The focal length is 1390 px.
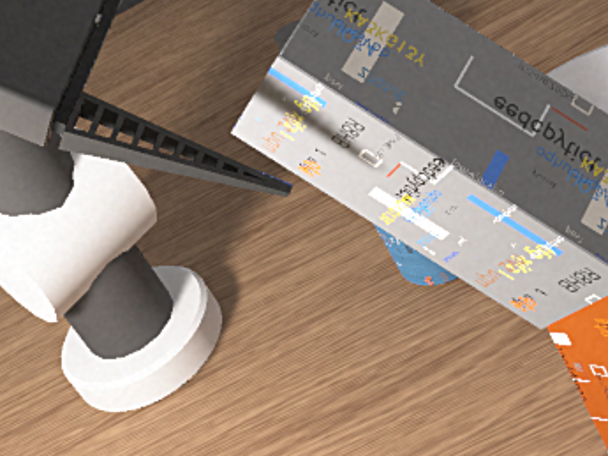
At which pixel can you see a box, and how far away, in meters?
[460, 147], 0.585 meters

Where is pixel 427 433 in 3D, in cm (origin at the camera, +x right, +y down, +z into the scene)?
(8.4, 14.1, 96.7)

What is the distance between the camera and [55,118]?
0.585m

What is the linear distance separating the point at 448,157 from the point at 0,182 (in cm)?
51.0

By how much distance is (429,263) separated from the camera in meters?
1.052

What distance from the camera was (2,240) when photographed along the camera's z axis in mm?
1017

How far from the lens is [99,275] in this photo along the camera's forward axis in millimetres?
1072

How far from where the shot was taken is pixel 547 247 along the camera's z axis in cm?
60.0

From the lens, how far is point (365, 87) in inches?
22.91

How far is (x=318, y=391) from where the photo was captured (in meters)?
1.045

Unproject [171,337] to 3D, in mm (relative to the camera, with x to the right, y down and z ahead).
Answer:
(-106, 87, 1111)

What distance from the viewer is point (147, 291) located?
1.107m
